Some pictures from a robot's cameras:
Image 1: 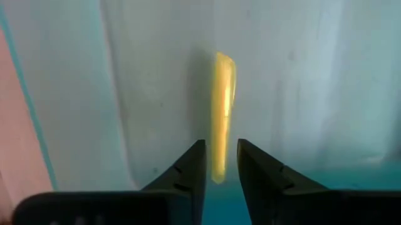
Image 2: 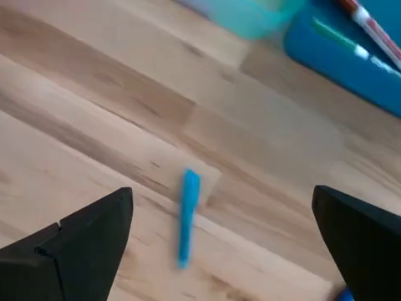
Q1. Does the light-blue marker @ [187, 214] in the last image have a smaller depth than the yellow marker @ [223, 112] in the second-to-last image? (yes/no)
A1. no

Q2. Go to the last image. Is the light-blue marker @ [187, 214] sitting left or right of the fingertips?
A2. left

